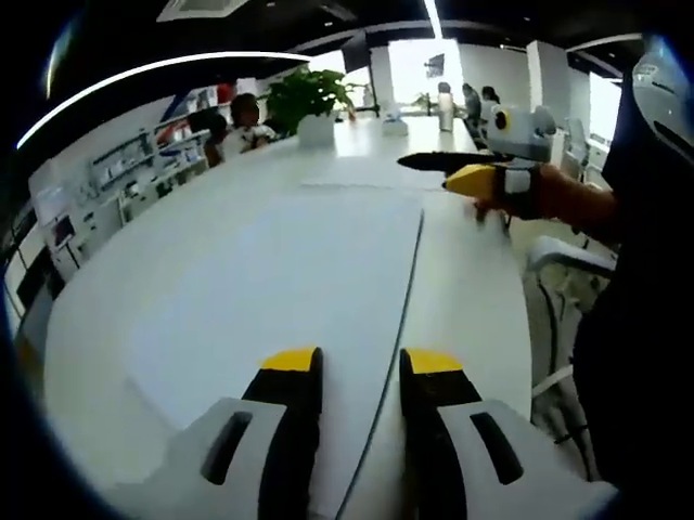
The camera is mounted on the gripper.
- Tell me the distance from the viewpoint to the spot at (x=287, y=365).
[A] 8.6 cm [B] 5.9 cm
- [A]
- Which is closer to the camera if you compare the spot at (x=371, y=122) and the spot at (x=218, y=375)?
[A] the spot at (x=371, y=122) [B] the spot at (x=218, y=375)
- [B]
- What's the spatial distance between the spot at (x=328, y=301) and the spot at (x=218, y=375)?
[A] 4.5 cm [B] 9.4 cm
- [B]
- Depth check: which is nearer the camera, the spot at (x=300, y=209) or the spot at (x=328, y=301)?
[A] the spot at (x=328, y=301) [B] the spot at (x=300, y=209)
- [A]
- If I'm looking through this camera, how far away is the spot at (x=387, y=397)?
[A] 22.5 cm [B] 5.6 cm [C] 2.8 cm [D] 11.3 cm
- [D]
- Checking: how far is the spot at (x=231, y=362) from my camera right now?
[A] 6.3 cm [B] 12.1 cm [C] 3.3 cm [D] 1.7 cm
- [B]
- How far from the spot at (x=387, y=397) is the spot at (x=231, y=362)?
[A] 10.1 cm [B] 5.2 cm
- [A]
